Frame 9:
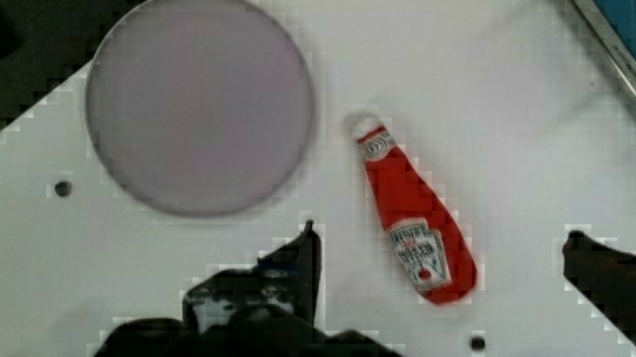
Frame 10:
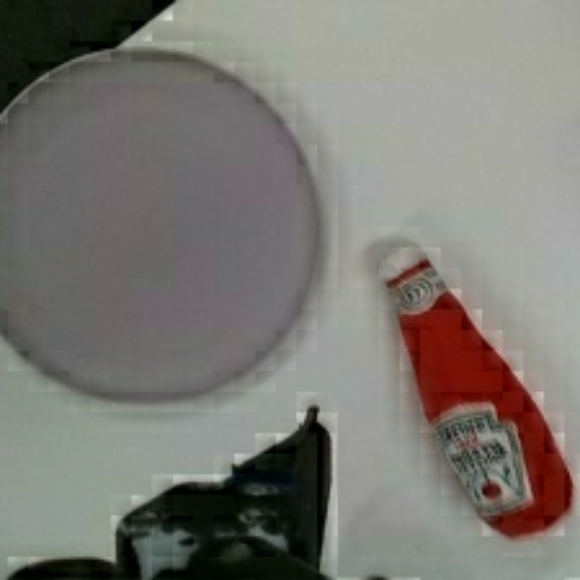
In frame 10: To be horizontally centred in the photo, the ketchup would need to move left.
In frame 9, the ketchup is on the right.
